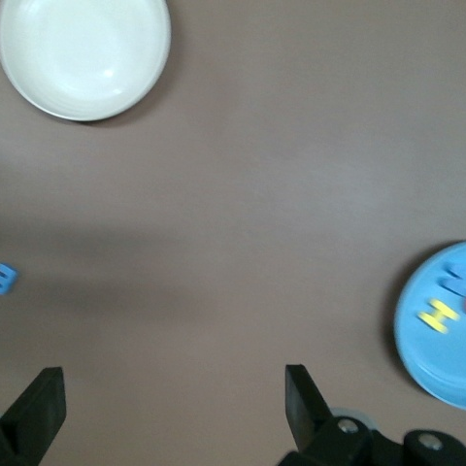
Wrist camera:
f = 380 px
Tell me how much farther the gripper must advance to line up with the cream-white plate at (83, 58). I need it in inches. Digits only. 12.4
How far are the fingers' ends from the blue plate at (453, 353)? I need it in inches. Digits only. 16.8
In the wrist camera image, what side-to-side and up-down translation aligns the tool tip with the cream-white plate at (83, 58)? I need it in inches. left: 5.0, up: 9.3
